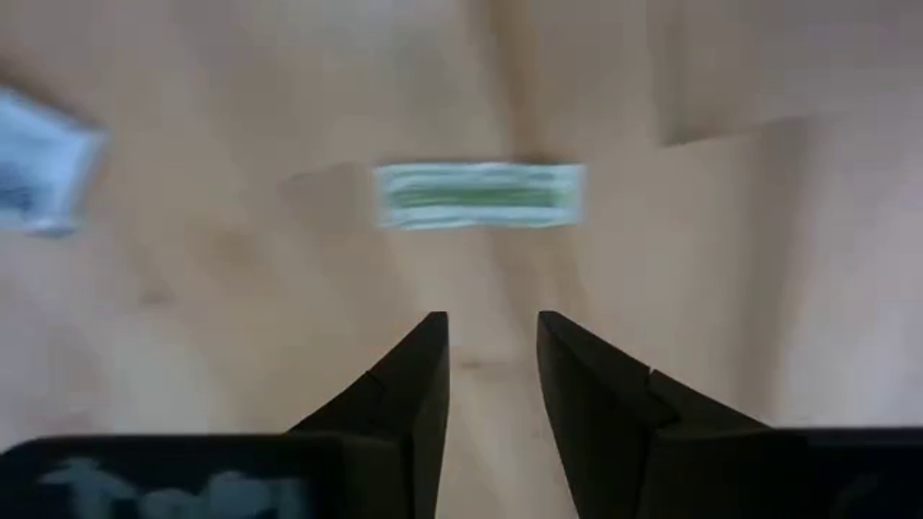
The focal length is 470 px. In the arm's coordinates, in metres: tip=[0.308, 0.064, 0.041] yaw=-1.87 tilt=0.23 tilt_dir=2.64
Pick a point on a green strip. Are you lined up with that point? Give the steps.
Green strip: at (480, 195)
Where the gripper would land: (501, 215)
Offset right in the picture ~ -0.007 m
Offset up in the picture ~ 0.008 m
Picture right, in the arm's axes = (cos(yaw), sin(yaw)) = (cos(-1.87), sin(-1.87)) = (-0.295, -0.956)
Picture up, in the arm's axes = (-sin(yaw), cos(yaw)) = (0.956, -0.295)
Move = offset right * picture right + offset up * picture up = -0.007 * (-0.295, -0.956) + 0.008 * (0.956, -0.295) = (0.010, 0.004) m
New position = tip + move = (0.308, 0.064) + (0.010, 0.004) = (0.318, 0.068) m
Length of the move = sqrt(0.010**2 + 0.004**2) = 0.011 m
Lined up (within 0.02 m)? 0.011 < 0.02, so yes
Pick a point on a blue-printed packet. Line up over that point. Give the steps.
Blue-printed packet: at (36, 173)
Where the gripper would land: (501, 215)
Offset right in the picture ~ -0.148 m
Offset up in the picture ~ 0.017 m
Picture right, in the arm's axes = (cos(yaw), sin(yaw)) = (cos(-1.87), sin(-1.87)) = (-0.295, -0.956)
Picture up, in the arm's axes = (-sin(yaw), cos(yaw)) = (0.956, -0.295)
Move = offset right * picture right + offset up * picture up = -0.148 * (-0.295, -0.956) + 0.017 * (0.956, -0.295) = (0.060, 0.136) m
New position = tip + move = (0.308, 0.064) + (0.060, 0.136) = (0.368, 0.200) m
Length of the move = sqrt(0.060**2 + 0.136**2) = 0.149 m
Lined up to begin with (within 0.02 m)? 0.149 >= 0.02, so no
